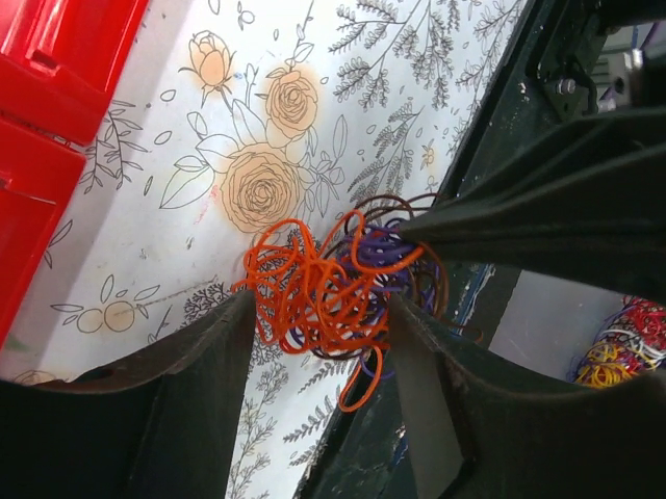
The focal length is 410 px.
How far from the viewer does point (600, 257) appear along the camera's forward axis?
0.372ft

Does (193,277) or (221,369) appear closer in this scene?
(221,369)

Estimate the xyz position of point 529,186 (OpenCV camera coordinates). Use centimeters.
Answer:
(6.9, -2.3, 13.8)

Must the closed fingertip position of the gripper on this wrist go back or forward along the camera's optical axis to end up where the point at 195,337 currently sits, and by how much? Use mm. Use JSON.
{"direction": "back", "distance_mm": 53}

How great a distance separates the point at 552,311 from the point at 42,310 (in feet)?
1.370

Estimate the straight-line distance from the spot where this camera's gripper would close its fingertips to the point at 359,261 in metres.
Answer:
0.024

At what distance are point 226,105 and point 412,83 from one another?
109 millimetres

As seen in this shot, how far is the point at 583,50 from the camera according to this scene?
12.05 inches

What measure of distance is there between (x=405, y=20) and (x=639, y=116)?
0.128m

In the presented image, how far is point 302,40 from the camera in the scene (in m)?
0.176

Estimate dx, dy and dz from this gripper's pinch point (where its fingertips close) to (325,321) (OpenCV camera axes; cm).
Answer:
(0.2, 1.0, 1.5)

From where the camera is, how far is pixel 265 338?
0.202 metres

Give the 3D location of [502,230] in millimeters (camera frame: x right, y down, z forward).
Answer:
(57, -7, 131)

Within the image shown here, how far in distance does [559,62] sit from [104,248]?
1.048ft

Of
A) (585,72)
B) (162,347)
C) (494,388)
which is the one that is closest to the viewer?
(494,388)

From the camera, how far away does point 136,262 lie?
158mm

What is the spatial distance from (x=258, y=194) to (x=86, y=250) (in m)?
0.071

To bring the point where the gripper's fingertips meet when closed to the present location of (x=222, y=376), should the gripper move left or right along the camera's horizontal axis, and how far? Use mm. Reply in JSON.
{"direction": "left", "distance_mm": 24}

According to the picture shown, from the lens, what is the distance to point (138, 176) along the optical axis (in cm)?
15.1

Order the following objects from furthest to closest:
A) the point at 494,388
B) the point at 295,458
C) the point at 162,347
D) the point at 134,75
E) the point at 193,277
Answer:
the point at 295,458 → the point at 193,277 → the point at 134,75 → the point at 162,347 → the point at 494,388

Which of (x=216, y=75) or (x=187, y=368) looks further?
(x=216, y=75)

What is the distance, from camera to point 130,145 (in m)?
0.147

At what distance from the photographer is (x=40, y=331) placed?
144 mm

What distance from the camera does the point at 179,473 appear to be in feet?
0.239

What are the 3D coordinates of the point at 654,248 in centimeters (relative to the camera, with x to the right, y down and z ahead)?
(8.4, -0.1, 10.2)

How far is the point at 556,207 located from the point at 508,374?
0.063 m

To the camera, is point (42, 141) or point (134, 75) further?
point (134, 75)
